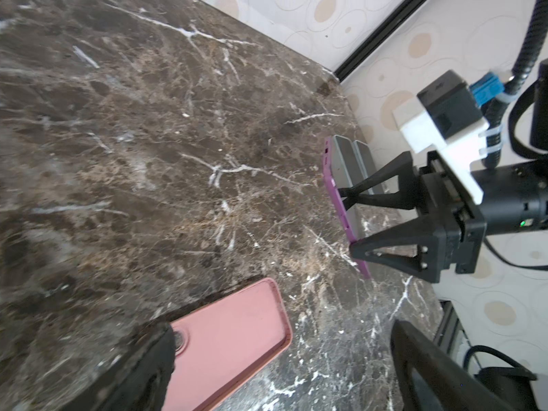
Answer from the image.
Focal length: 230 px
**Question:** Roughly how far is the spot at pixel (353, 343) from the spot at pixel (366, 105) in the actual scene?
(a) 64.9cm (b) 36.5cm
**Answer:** a

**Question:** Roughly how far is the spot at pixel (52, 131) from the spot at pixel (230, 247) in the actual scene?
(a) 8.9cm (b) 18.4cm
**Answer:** b

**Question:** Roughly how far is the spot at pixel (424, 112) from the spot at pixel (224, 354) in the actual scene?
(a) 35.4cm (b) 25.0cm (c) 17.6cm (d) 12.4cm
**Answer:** b

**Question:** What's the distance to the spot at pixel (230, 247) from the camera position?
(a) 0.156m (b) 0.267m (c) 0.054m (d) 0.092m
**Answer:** b

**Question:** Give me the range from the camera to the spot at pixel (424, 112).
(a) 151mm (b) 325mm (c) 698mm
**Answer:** a

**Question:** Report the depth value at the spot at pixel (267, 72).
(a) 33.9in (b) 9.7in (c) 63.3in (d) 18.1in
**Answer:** d

